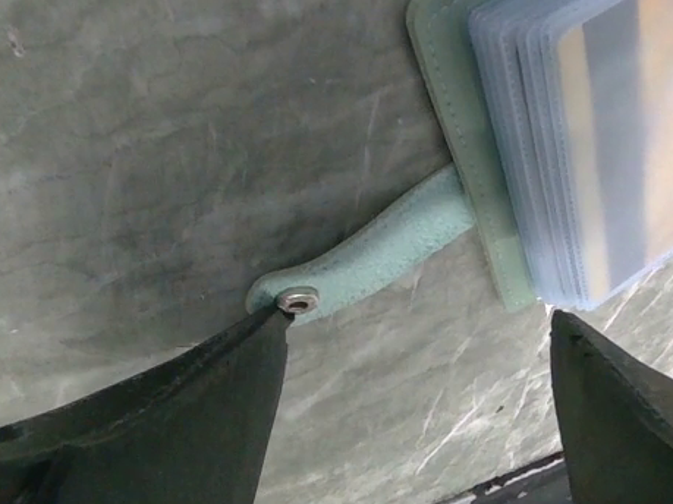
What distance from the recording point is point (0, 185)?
114 millimetres

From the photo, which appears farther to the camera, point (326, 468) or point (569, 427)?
point (326, 468)

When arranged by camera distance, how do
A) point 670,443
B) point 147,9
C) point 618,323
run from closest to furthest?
point 670,443, point 147,9, point 618,323

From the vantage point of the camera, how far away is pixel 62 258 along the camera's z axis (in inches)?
5.01

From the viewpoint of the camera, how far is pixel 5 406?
14.5 centimetres

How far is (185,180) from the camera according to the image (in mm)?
125

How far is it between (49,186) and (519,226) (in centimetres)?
10.4

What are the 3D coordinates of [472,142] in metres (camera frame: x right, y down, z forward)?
(0.031, -0.025, 0.141)

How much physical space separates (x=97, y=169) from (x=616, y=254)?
0.387 ft

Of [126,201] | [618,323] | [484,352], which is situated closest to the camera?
[126,201]

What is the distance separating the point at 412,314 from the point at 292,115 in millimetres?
74

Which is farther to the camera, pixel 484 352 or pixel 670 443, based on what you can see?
pixel 484 352

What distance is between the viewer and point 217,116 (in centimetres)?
11.9

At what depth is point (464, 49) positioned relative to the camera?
12.6cm

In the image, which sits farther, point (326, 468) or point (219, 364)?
point (326, 468)

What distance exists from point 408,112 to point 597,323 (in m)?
0.13

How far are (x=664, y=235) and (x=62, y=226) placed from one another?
0.455 feet

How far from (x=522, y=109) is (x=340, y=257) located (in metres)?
0.05

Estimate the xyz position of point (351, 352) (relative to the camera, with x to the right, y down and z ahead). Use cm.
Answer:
(0.5, 2.8, 17.6)

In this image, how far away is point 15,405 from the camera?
0.15 m

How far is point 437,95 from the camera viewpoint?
131 mm

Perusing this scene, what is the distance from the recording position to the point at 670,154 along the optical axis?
0.14 m

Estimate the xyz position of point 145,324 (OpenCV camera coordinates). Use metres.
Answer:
(-0.040, 0.016, 0.144)
